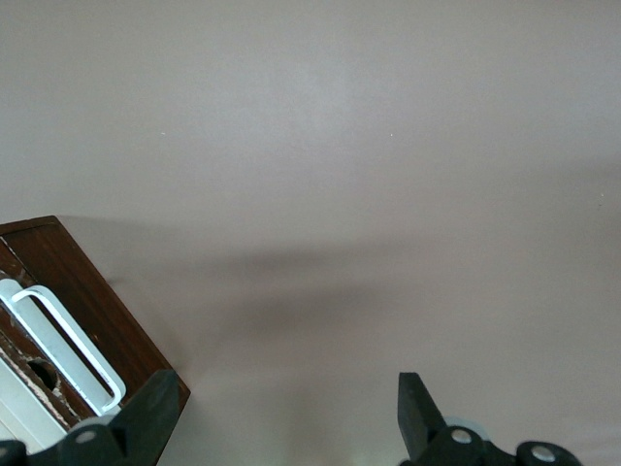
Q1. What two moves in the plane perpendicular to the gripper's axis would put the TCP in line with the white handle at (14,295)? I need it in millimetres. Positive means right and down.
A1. -317, 52

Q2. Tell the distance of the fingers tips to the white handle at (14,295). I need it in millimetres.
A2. 405

